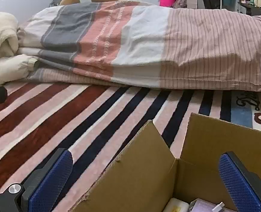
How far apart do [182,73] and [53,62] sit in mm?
478

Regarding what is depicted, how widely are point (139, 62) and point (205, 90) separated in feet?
0.790

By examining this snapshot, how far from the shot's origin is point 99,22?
66.8 cm

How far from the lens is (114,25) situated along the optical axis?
25.19 inches

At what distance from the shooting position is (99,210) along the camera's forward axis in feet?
0.464

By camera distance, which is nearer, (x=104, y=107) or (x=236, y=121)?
(x=236, y=121)

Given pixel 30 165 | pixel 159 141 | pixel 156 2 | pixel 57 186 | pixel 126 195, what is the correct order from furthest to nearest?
pixel 156 2 > pixel 30 165 > pixel 159 141 > pixel 126 195 > pixel 57 186

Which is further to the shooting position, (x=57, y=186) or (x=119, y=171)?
(x=119, y=171)

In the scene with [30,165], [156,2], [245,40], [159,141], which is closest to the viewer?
[159,141]

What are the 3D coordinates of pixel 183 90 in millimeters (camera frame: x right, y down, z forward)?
(173, -52, 592)

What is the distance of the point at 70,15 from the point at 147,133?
696 millimetres

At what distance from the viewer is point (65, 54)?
64.2 centimetres

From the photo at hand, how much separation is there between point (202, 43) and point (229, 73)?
0.119 m

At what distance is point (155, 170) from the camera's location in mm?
205

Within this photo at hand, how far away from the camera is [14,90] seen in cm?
64.2

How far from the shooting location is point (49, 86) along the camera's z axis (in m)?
0.652

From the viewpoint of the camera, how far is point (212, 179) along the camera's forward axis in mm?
221

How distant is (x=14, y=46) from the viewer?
695mm

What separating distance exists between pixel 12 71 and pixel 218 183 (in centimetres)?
77.7

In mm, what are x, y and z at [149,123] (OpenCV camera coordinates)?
(22, 21, 216)

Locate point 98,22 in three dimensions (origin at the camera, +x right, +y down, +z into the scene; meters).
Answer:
(-0.130, -0.327, 0.669)

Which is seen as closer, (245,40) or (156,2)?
(245,40)

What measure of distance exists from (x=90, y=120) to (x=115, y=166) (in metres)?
0.329
